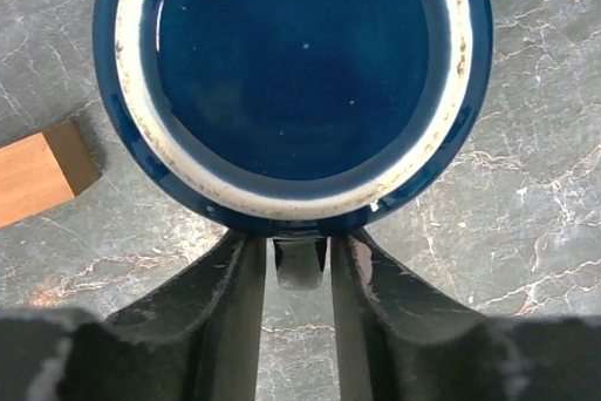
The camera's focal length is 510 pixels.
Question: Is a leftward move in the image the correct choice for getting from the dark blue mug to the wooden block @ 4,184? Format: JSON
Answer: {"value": "yes"}

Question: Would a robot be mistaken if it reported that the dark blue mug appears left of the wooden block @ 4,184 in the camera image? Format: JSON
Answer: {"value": "yes"}

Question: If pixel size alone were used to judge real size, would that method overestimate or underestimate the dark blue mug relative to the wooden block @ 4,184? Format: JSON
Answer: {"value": "overestimate"}

